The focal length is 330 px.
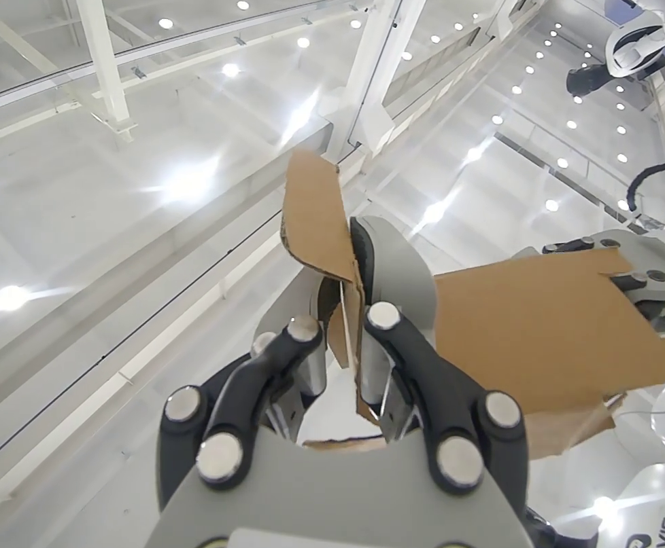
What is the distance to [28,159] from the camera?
11.348 feet

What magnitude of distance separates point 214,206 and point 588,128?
22.386 feet

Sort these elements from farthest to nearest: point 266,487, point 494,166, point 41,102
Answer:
point 494,166 > point 41,102 > point 266,487

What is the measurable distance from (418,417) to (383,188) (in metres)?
5.356

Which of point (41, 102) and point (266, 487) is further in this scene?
point (41, 102)

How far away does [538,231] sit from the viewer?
4.899 m

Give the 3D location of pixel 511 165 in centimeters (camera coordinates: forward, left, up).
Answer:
(538.9, -318.6, 189.6)

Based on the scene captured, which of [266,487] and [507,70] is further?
[507,70]

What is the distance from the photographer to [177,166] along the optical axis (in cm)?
421.6

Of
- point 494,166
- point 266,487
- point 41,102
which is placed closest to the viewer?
point 266,487

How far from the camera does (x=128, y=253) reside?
12.860ft

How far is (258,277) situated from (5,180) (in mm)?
3140

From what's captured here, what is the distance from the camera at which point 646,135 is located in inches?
217.41

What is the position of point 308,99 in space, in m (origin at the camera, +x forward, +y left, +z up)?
(5.019, 0.326, 2.872)

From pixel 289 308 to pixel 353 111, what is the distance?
5330 mm

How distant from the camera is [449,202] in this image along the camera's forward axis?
5.084 meters

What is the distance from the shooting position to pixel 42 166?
3.525m

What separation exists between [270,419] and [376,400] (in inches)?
1.36

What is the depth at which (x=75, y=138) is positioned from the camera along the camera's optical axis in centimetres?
371.1

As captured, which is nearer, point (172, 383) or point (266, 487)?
point (266, 487)

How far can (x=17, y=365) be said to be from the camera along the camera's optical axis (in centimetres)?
354.9

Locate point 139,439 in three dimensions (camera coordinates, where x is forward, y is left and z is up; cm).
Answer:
(368.0, 210.2, -183.6)

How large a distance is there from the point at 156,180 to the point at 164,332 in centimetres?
194.9
